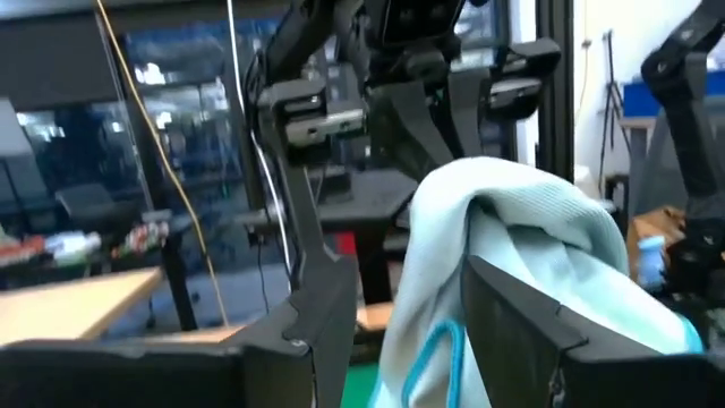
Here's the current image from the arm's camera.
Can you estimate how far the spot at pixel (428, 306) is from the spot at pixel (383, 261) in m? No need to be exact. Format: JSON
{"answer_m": 0.8}

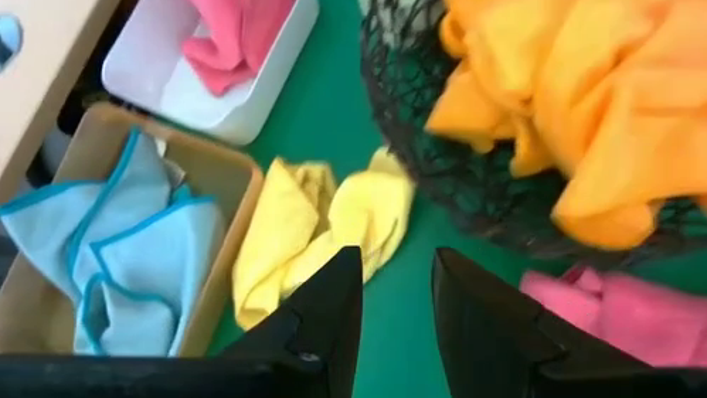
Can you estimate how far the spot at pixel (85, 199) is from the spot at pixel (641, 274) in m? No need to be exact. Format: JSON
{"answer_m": 0.5}

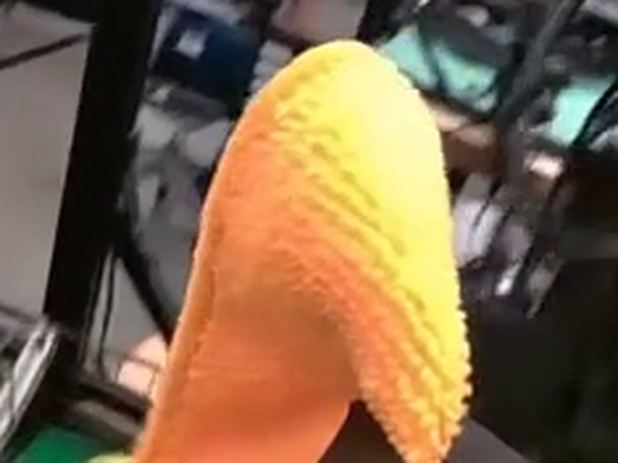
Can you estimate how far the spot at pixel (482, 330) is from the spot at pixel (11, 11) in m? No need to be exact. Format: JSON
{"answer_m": 4.1}

